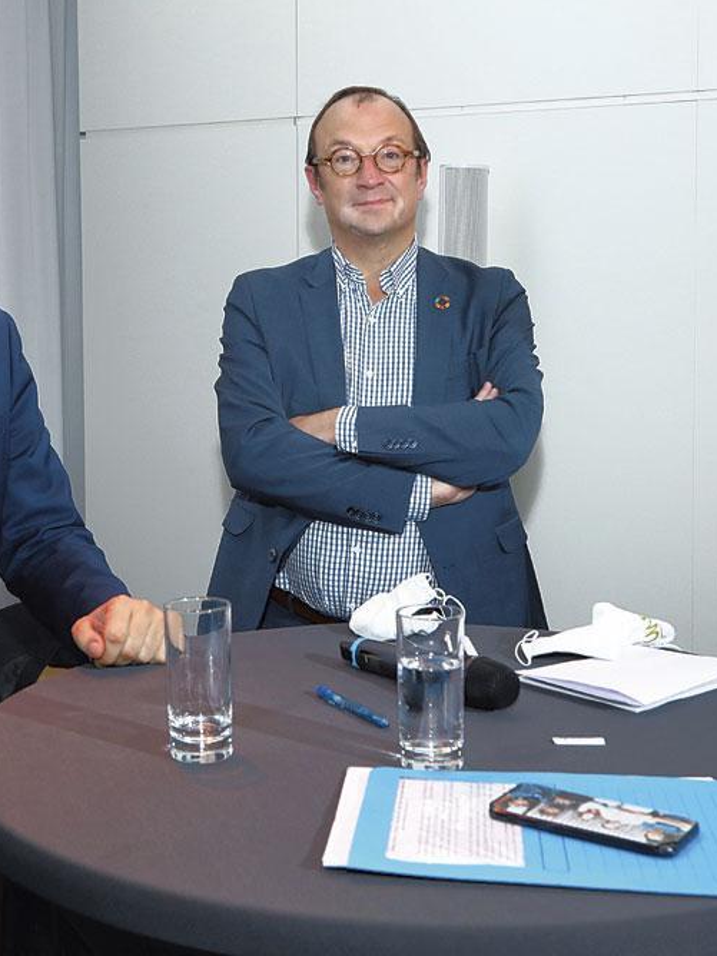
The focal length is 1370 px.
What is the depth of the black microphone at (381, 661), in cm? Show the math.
Edges: (340, 655), (520, 691)
True size parallel to the image plane ≈ 24.6 cm
Size in pixels = sqrt((520 - 340)^2 + (691 - 655)^2) = 184 px
Depth = focal length * true size / size in pixels = 1370 * 24.6 / 184 = 183.2 cm
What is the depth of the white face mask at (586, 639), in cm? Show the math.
Edges: (516, 645), (675, 632)
True size parallel to the image plane ≈ 24.6 cm
Size in pixels = sqrt((675 - 516)^2 + (645 - 632)^2) = 160 px
Depth = focal length * true size / size in pixels = 1370 * 24.6 / 160 = 210.6 cm
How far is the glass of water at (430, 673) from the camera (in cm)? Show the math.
Edges: (430, 600), (430, 769)
True size parallel to the image plane ≈ 19.9 cm
Size in pixels = 769 - 600 = 169 px
Depth = focal length * true size / size in pixels = 1370 * 19.9 / 169 = 161.3 cm
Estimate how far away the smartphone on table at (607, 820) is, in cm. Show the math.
Edges: (497, 797), (688, 842)
True size parallel to the image plane ≈ 19.9 cm
Size in pixels = sqrt((688 - 497)^2 + (842 - 797)^2) = 196 px
Depth = focal length * true size / size in pixels = 1370 * 19.9 / 196 = 139.1 cm
